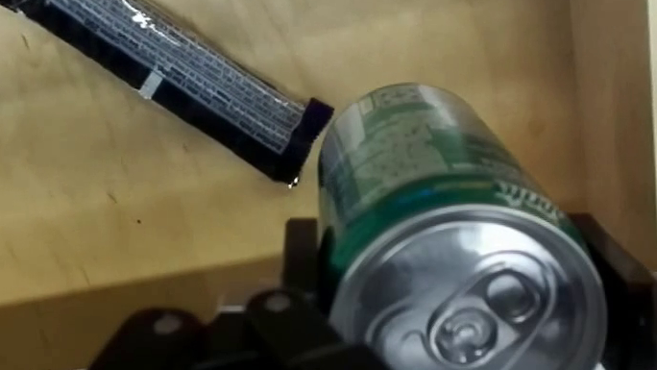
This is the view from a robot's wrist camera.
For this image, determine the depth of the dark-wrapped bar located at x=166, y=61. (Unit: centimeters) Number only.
31.3

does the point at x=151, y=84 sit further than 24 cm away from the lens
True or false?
True.

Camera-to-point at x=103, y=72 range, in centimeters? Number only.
33.6

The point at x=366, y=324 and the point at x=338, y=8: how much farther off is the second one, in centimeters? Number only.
18.8

